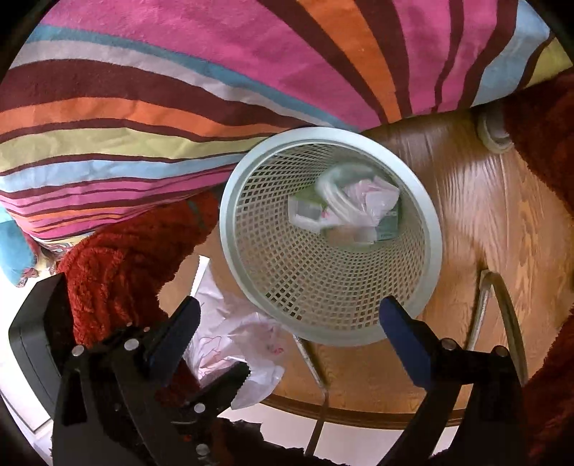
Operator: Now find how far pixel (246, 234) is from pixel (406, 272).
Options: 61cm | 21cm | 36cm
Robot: 21cm
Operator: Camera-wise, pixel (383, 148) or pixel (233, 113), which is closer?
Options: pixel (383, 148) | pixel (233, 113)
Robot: pixel (233, 113)
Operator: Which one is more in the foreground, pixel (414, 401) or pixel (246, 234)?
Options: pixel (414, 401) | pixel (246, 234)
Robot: pixel (246, 234)
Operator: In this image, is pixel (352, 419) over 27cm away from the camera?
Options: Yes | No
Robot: Yes
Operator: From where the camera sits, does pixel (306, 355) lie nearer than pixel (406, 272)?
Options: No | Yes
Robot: No
